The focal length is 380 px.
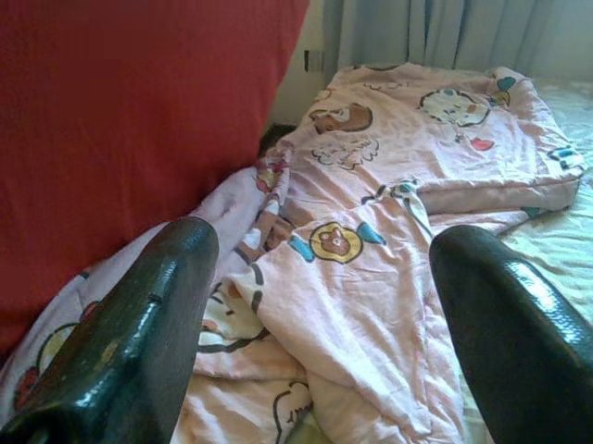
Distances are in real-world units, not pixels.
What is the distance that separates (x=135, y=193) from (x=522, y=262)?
1.600 ft

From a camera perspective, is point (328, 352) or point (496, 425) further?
point (328, 352)

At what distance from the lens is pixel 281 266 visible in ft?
1.586

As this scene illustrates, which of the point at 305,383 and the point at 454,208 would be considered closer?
the point at 305,383

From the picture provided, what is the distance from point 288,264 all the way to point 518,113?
84.9 cm

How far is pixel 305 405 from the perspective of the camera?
1.284 ft

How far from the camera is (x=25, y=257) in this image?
0.369 meters

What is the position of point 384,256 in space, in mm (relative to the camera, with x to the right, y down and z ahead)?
(120, 49, 517)

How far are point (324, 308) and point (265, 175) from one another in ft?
1.224

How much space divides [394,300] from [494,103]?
0.845 metres

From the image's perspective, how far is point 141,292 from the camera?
0.066m

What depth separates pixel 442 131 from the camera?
3.004ft

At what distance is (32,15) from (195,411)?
0.360m

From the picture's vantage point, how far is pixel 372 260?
1.686 feet

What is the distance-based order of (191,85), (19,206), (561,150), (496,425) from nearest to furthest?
(496,425) < (19,206) < (191,85) < (561,150)

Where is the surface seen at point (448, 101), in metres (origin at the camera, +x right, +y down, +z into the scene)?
(0.423, -0.333, 1.046)

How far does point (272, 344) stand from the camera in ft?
1.399

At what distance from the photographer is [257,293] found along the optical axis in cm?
44.4

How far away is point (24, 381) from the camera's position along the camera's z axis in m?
0.390

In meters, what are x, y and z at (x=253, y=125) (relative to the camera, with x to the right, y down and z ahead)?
(-0.080, -0.176, 0.698)

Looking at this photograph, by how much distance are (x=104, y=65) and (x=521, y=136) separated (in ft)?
2.955

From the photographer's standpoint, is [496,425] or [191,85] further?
[191,85]

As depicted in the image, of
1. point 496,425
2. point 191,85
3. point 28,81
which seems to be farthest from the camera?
point 191,85
